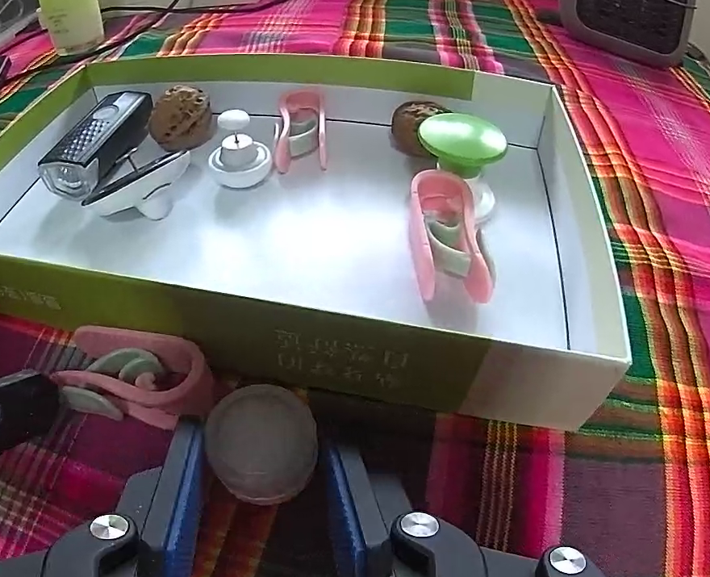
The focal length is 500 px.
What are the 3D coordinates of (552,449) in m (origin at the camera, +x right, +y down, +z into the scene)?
(0.057, 0.043, 0.127)

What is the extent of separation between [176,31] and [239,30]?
0.176ft

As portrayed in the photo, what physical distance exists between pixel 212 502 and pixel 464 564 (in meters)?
0.072

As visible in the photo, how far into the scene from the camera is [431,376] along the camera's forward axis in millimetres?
121

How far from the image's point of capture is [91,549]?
0.064 meters

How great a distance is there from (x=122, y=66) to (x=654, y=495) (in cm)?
29.2

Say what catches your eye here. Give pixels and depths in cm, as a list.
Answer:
- translucent ball (261, 442): 11.1 cm

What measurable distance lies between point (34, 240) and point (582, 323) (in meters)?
0.208

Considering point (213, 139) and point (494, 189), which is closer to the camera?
point (494, 189)

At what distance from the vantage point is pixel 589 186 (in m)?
0.150

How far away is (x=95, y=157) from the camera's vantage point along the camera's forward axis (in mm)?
184

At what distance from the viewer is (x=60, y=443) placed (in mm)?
122

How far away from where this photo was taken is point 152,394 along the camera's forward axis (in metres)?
0.118

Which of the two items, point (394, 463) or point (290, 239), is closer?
point (394, 463)

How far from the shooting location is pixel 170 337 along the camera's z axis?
128mm

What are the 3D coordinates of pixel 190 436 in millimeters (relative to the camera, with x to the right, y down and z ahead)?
(-36, 33, 102)

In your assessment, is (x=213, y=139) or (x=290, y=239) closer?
(x=290, y=239)

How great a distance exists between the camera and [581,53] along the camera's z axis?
0.330m
